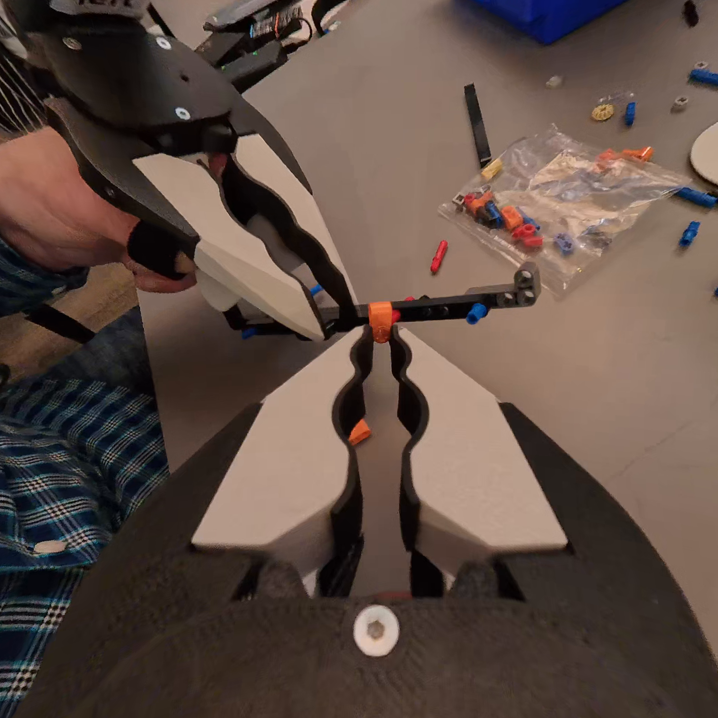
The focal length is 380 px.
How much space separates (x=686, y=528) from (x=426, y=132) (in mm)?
319

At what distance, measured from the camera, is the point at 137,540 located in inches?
2.59

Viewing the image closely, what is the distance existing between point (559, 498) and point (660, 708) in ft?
0.10

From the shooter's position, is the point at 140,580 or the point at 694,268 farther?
the point at 694,268

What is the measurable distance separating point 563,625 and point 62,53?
0.24 metres

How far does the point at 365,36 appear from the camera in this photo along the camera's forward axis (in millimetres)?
439

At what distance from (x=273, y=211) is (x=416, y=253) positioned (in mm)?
104

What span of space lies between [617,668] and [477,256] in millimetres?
225

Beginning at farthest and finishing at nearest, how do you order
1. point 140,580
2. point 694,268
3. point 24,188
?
1. point 24,188
2. point 694,268
3. point 140,580

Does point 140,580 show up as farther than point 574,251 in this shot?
No

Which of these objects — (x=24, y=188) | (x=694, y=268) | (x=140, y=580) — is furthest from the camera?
(x=24, y=188)

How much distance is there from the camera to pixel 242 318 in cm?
23.2

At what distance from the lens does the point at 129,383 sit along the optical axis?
34.0 centimetres

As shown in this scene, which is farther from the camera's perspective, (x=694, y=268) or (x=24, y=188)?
(x=24, y=188)

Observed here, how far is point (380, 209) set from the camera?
0.967ft

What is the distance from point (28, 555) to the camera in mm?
159

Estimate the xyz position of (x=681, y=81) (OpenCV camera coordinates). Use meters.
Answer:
(0.213, -0.182, 0.242)

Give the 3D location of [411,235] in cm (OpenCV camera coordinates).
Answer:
(3.8, -8.7, 27.0)

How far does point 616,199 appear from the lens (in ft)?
0.70

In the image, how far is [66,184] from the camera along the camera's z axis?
19.3cm

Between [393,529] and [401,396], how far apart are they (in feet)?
0.34

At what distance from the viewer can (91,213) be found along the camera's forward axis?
19.3 cm

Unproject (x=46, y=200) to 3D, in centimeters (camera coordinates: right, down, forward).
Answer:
(-15.4, -7.8, 20.1)
